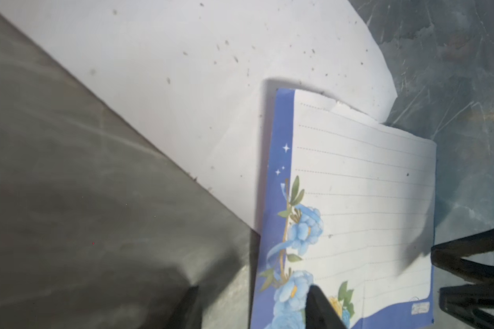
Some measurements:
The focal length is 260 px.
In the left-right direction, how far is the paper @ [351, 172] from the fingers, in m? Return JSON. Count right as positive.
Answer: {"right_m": 0.054}
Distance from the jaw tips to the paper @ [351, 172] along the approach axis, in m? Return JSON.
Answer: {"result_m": 0.065}
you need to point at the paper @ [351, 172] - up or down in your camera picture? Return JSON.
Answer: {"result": "up"}
